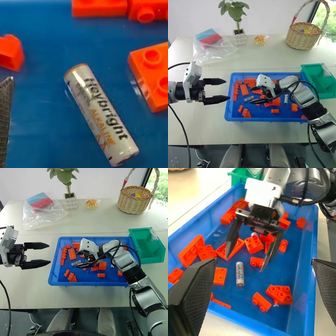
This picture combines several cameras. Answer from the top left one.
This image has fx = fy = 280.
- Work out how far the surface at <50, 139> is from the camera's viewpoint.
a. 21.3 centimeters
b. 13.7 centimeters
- b
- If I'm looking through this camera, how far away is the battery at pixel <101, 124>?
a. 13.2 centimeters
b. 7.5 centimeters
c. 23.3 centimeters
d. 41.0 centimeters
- a
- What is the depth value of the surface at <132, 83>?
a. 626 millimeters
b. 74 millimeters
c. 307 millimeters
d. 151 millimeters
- d
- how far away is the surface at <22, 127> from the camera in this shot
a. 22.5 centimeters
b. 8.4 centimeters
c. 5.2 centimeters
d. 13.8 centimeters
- d
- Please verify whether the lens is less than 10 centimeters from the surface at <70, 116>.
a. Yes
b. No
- b
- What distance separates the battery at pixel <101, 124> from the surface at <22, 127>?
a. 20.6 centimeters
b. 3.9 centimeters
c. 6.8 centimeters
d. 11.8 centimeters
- b
